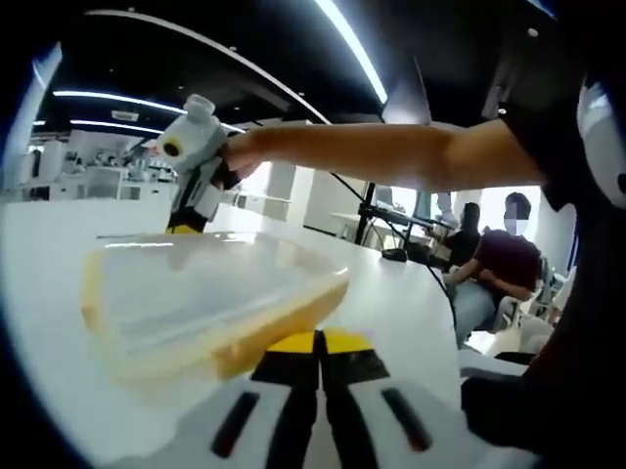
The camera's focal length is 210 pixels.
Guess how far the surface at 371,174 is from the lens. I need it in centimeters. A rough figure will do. 25 centimeters.
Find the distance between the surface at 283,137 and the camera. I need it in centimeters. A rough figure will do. 25 centimeters.
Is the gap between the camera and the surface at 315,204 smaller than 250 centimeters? No.
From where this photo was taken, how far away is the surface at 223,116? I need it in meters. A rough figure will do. 4.43 meters.
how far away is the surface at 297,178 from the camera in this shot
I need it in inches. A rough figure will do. 180 inches.
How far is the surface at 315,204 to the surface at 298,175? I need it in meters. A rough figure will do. 0.96 meters.
